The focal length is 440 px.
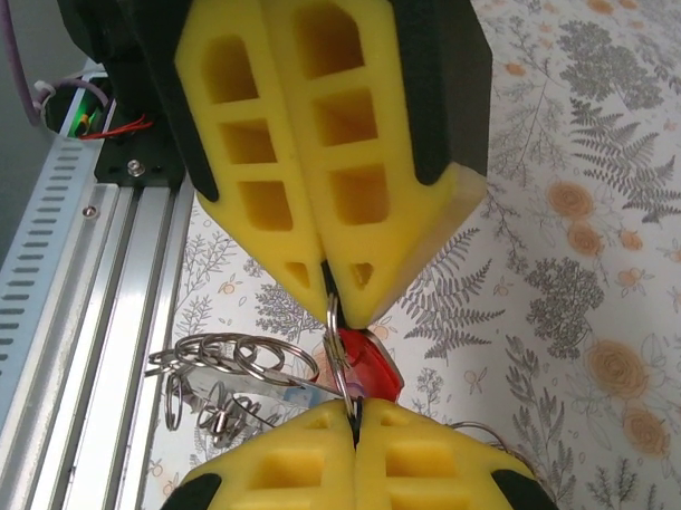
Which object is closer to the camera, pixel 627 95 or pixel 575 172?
pixel 575 172

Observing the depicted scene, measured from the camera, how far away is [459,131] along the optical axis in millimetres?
65

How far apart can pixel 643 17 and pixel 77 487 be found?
0.727 meters

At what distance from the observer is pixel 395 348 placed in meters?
0.301

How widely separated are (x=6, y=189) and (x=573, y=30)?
1.984 feet

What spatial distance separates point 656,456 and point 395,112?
12.54 inches

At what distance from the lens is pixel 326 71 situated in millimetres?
69

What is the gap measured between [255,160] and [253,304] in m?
0.244

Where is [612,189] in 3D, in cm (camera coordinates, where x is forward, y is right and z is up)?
(38.0, 24.2, 5.9)

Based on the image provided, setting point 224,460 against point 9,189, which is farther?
point 9,189

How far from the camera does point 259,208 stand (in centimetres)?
8.5

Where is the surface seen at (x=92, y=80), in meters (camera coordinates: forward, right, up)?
(0.436, -0.248, 0.174)

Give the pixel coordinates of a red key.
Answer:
[371, 367]

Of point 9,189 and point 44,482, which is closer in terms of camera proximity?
point 44,482

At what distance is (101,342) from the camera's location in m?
0.299

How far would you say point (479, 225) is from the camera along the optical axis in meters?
0.355

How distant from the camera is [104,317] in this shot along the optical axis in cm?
30.8

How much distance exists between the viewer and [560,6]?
52.8 centimetres
